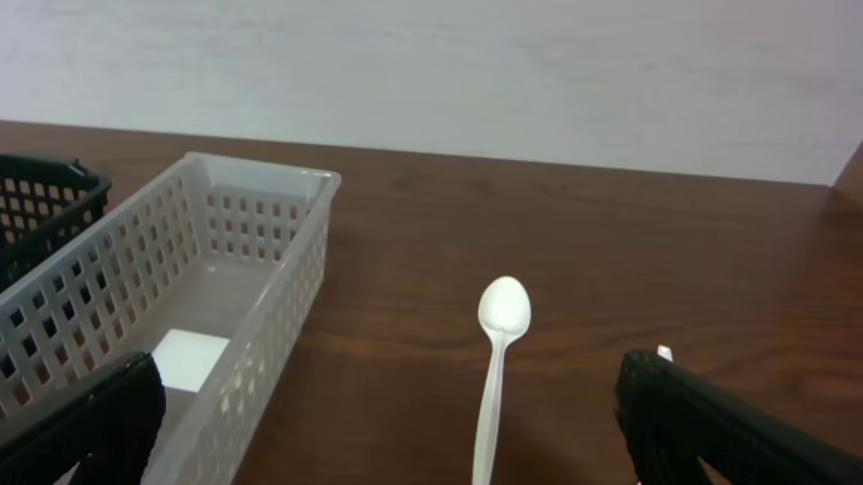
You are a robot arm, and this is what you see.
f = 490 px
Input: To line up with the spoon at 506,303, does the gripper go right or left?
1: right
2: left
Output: 1
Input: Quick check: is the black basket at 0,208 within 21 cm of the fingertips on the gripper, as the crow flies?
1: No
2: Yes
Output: 1
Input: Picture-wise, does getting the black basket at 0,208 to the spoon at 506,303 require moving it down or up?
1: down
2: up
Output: 1
